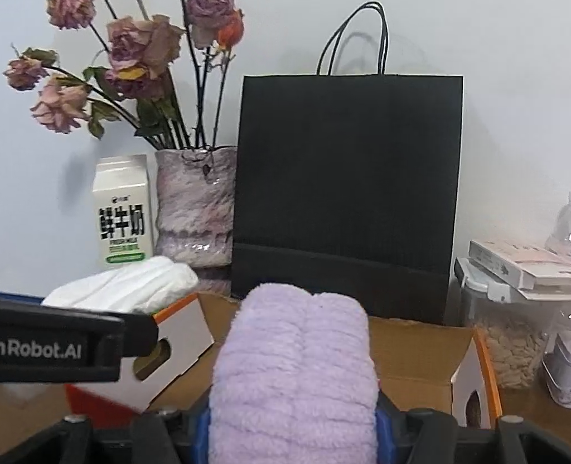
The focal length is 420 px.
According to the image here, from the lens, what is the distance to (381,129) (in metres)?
0.407

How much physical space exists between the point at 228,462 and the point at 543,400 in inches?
16.79

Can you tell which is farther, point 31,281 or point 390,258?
point 31,281

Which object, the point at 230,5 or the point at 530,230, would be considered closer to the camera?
the point at 230,5

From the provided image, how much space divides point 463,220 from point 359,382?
44.4cm

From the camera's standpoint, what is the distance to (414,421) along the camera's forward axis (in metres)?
0.090

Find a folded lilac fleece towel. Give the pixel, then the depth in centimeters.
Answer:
(293, 395), 9.9 centimeters

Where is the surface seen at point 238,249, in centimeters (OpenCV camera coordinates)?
(-5.5, 2.0, 49.2)

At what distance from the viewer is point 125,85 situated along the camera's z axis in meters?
0.408

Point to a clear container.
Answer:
(508, 339)

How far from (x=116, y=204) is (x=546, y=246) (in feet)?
1.781

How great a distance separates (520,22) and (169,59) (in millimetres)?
423

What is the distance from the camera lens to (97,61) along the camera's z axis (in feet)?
2.159

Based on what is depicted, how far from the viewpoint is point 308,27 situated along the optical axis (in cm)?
52.2

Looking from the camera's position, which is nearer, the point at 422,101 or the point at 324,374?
the point at 324,374

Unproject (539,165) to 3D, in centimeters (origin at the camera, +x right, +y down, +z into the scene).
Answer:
(31.4, -9.5, 44.6)

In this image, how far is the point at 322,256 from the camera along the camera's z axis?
1.492 ft

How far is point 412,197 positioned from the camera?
40.0cm

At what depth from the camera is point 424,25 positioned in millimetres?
466
